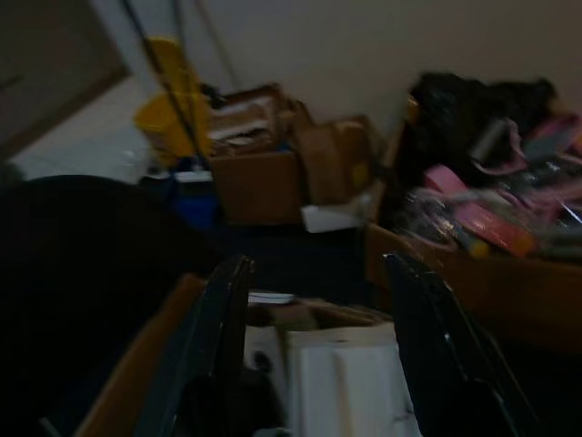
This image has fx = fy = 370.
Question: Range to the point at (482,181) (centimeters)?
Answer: About 74.0 centimeters.

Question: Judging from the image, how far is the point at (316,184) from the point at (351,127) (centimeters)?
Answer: About 17.8 centimeters.

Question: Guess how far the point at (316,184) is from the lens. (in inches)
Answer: About 40.4 inches.

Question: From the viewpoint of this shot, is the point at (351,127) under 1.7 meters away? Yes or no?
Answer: Yes.

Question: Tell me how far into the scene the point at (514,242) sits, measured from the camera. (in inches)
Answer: About 23.8 inches.

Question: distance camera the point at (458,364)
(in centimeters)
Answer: About 6.7 centimeters.

